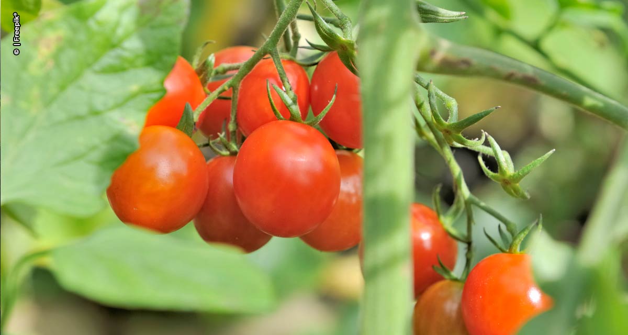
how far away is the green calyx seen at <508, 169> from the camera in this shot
0.293 m.
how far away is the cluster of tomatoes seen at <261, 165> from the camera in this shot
0.285 m.
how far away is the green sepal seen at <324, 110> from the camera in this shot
0.284 m.
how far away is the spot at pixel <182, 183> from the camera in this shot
0.288 m.
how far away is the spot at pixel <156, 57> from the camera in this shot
0.254 m.
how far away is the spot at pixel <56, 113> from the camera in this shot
0.247 m.
